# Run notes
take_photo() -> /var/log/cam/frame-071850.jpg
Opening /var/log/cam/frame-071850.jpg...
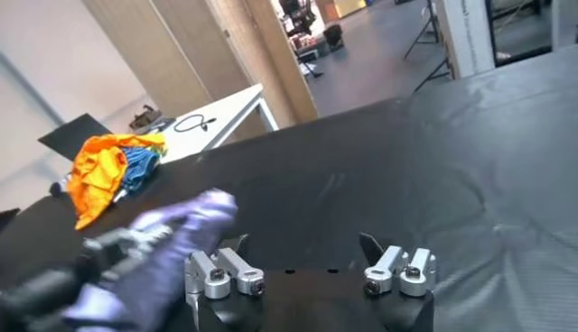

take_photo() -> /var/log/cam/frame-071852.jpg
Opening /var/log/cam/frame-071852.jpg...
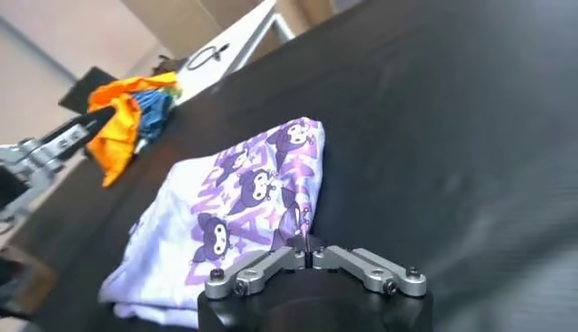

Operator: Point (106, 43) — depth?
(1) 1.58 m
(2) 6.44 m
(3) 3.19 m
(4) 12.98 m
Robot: (3) 3.19 m
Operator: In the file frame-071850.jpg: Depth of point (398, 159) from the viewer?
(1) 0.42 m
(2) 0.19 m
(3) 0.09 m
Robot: (1) 0.42 m
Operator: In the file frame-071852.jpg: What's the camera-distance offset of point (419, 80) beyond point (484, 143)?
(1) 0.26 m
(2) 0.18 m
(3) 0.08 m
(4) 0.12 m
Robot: (3) 0.08 m
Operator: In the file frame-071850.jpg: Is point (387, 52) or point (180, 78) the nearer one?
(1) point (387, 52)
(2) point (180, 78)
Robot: (2) point (180, 78)
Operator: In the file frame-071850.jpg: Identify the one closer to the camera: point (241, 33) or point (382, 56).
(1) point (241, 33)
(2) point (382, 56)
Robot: (1) point (241, 33)
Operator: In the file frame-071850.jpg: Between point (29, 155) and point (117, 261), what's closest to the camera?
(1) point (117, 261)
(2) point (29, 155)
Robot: (1) point (117, 261)
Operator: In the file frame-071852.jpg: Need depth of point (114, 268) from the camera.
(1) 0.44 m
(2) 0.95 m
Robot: (1) 0.44 m
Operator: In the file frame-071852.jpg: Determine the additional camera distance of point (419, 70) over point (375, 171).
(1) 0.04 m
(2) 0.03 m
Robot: (1) 0.04 m
